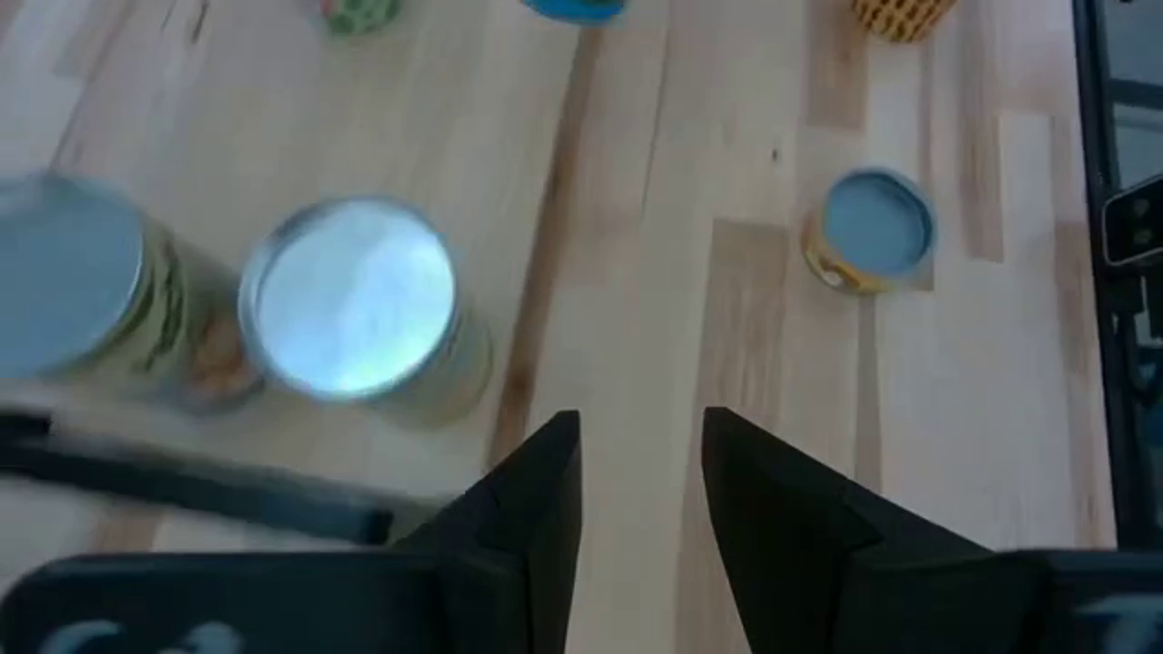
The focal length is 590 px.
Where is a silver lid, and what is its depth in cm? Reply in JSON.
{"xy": [349, 280], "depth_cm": 18.8}
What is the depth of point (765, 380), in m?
0.328
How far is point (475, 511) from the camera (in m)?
0.067
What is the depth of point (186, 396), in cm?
23.3
